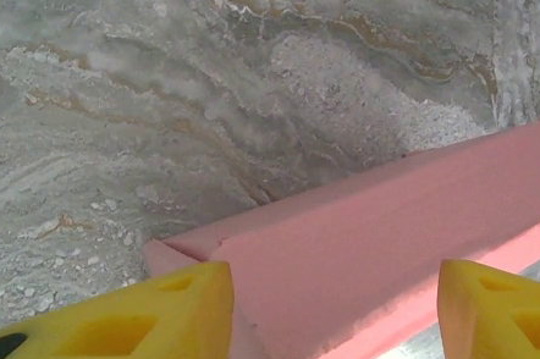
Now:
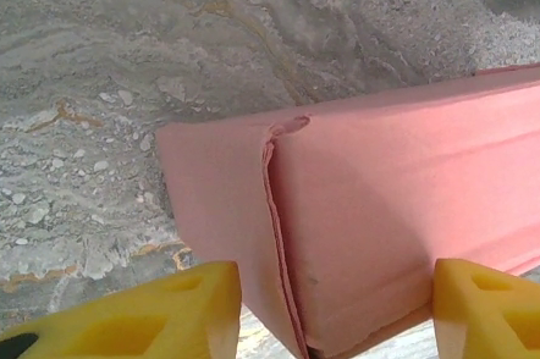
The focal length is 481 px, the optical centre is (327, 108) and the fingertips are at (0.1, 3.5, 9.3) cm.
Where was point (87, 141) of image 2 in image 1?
[82, 241]
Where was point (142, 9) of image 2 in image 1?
[121, 135]
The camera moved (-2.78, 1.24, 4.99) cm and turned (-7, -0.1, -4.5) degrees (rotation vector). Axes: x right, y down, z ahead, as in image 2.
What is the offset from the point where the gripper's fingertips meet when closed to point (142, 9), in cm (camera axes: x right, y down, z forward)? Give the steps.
In image 1: (121, 135)
Lens distortion: small
Corrected for the turn = (121, 135) rotated by (7, 0.1, 4.5) degrees = (122, 60)
Shift in y = 60 - 9 = 51 px
Pixels from centre = 60 - 108 = -48 px
Depth = (focal length * move down - pixels from centre * move ahead) / shift = (481 * 1.24 - (-48) * 4.99) / 51 = (596.44 - (-239.52)) / 51 = 835.96 / 51 = 16.4 cm
Right of the camera = (x - centre x) * depth / focal length = (142 - 327) * 16.4 / 481 = -6.3 cm
Down from the camera = (y - centre y) * depth / focal length = (9 - 108) * 16.4 / 481 = -3.4 cm
From the fingertips = (right, down, depth) - fingertips = (-6.3, -3.4, 16.4) - (0.1, 3.5, 9.3) = (-6.4, -6.9, 7.1) cm
Between the fingers? no
